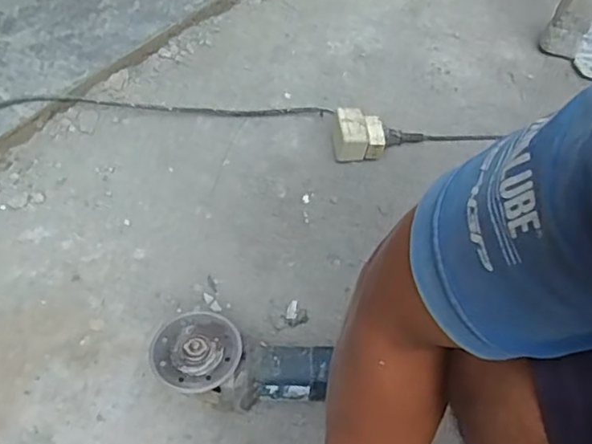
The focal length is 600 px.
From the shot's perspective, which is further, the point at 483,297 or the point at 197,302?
the point at 197,302

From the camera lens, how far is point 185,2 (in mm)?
1065

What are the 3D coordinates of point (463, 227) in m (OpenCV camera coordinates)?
(0.078, 0.002, 0.277)

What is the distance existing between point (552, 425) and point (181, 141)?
74.0 cm

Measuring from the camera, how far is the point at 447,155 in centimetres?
90.5

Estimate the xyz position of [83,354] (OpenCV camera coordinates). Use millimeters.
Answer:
(-255, 158, 764)

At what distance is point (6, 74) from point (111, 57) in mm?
176

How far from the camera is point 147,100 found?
3.233 feet

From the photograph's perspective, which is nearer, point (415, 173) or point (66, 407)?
point (66, 407)

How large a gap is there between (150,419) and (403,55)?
68.8cm

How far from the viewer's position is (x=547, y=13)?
1.076 metres

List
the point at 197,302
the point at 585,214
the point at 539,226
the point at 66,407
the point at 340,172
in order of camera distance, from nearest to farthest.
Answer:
the point at 585,214
the point at 539,226
the point at 66,407
the point at 197,302
the point at 340,172

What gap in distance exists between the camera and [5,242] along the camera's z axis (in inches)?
34.11

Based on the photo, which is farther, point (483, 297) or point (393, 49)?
point (393, 49)

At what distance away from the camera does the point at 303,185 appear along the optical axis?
88.8cm

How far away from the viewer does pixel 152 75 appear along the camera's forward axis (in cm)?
100.6

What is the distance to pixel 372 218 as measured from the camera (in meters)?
0.868

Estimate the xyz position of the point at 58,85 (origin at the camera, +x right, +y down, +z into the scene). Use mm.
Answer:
(-378, -222, 976)

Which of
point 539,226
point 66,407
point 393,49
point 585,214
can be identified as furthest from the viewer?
point 393,49

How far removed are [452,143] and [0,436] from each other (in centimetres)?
70.3

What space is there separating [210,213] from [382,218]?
24.8cm

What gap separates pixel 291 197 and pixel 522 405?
0.608 metres

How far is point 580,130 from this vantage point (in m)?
0.225
